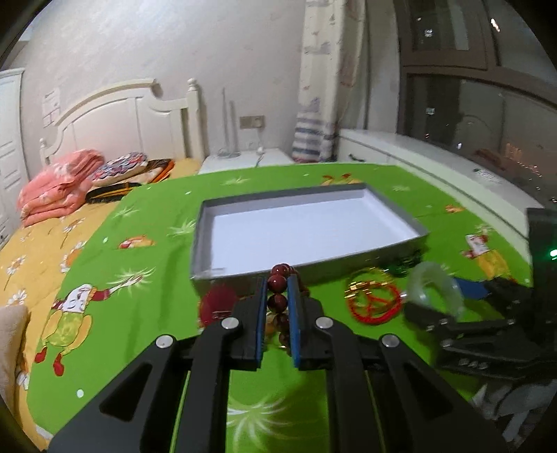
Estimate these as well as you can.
1. Measure the surface at x=237, y=96 to the surface at x=165, y=100, straight line.
A. 0.289 m B. 0.494 m
B. 0.494 m
2. From the camera, how far is the surface at x=190, y=54?
A. 1.839 m B. 3.476 m C. 6.567 m D. 0.974 m
D. 0.974 m
3. Which is closer: the surface at x=444, y=274, the surface at x=165, y=100?
A. the surface at x=444, y=274 B. the surface at x=165, y=100
A. the surface at x=444, y=274
4. distance camera the surface at x=232, y=392
A. 0.127 m B. 0.068 m C. 0.234 m
A. 0.127 m
5. Range to the surface at x=237, y=96?
A. 2.511 m B. 1.220 m
B. 1.220 m
6. What's the z-distance of the surface at x=340, y=202 from the camera?
A. 0.237 m B. 0.369 m
B. 0.369 m
